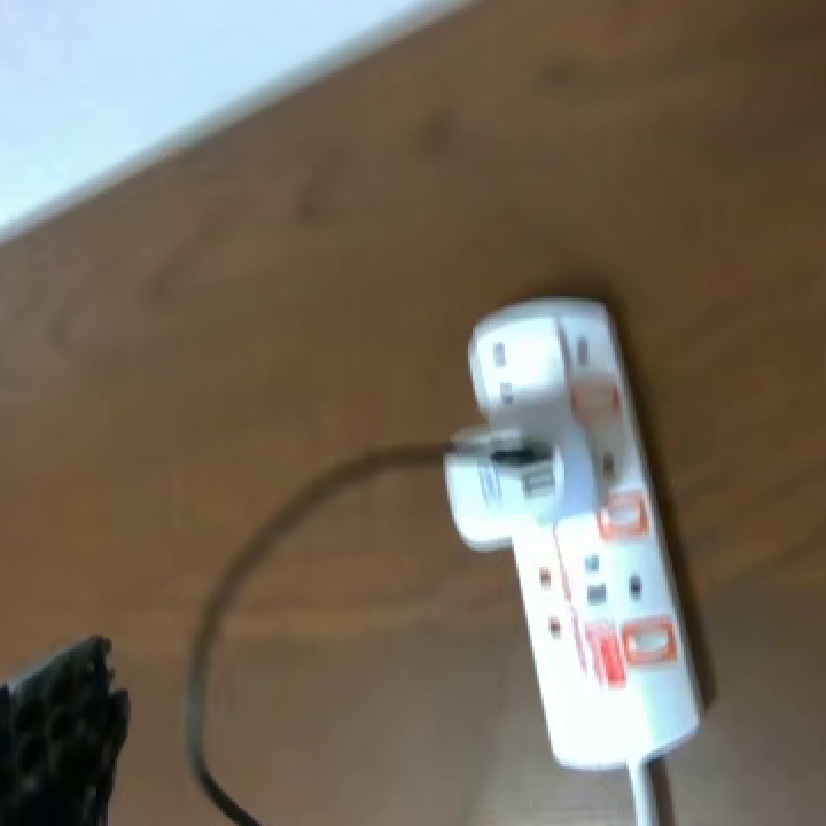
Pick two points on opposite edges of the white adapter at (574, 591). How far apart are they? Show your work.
Physical size: about 20.9 cm
Edges: (507, 310), (616, 767)
Apparent size = sqrt((616 - 507)^2 + (767 - 310)^2) = 470 px
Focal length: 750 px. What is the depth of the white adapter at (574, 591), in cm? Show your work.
Depth = focal length * physical size / apparent size = 750 * 20.9 / 470 = 33.4 cm
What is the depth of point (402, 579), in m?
0.402
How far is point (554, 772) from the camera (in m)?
0.352
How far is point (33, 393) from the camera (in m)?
0.566
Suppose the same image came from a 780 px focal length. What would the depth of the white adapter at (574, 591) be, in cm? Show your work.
Depth = focal length * physical size / apparent size = 780 * 20.9 / 470 = 34.7 cm
